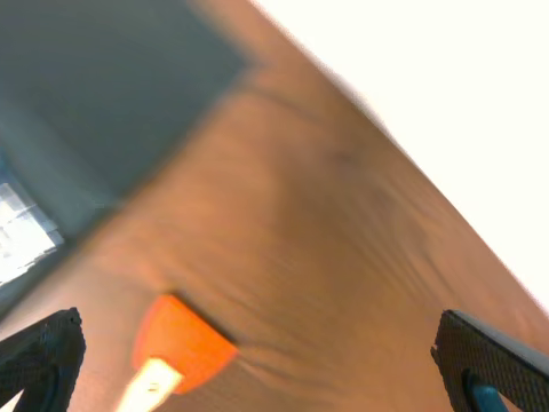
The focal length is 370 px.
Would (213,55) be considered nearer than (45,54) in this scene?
No

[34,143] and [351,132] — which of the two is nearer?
[34,143]

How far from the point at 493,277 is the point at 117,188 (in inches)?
21.69

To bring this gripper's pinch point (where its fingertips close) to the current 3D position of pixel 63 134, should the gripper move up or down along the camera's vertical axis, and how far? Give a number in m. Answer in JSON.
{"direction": "up", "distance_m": 0.105}

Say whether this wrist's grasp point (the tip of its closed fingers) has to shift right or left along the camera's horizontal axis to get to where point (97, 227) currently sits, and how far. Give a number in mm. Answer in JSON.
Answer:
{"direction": "left", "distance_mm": 172}

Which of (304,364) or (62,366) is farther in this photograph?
(304,364)

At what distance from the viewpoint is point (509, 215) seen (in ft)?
1.633

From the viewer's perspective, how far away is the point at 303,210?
0.457m

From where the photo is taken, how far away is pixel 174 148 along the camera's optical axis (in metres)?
0.399

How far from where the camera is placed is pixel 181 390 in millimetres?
384

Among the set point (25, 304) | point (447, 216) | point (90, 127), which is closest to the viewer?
point (25, 304)

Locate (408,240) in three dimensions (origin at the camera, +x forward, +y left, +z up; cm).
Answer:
(51.9, -18.4, -4.8)

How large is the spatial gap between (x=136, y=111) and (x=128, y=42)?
7.5 centimetres

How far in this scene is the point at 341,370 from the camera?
46.3cm

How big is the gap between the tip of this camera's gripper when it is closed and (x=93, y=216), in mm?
320

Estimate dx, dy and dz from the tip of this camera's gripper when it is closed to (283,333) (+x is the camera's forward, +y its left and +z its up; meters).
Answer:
(0.340, -0.014, -0.115)

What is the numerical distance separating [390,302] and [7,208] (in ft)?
1.488

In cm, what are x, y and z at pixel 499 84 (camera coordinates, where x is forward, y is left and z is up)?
(36.0, -21.3, 11.6)

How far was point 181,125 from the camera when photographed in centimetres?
40.3

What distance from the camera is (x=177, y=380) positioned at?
0.383 meters

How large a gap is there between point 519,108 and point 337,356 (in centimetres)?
33.6

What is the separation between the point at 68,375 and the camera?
0.283 ft

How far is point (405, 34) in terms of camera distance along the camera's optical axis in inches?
14.80

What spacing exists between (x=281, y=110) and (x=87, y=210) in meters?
0.248

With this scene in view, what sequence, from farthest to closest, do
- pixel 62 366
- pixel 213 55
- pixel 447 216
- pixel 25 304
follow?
1. pixel 447 216
2. pixel 213 55
3. pixel 25 304
4. pixel 62 366

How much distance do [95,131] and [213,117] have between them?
0.413 feet

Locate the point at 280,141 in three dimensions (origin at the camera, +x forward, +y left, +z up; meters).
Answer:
(0.451, -0.007, 0.078)
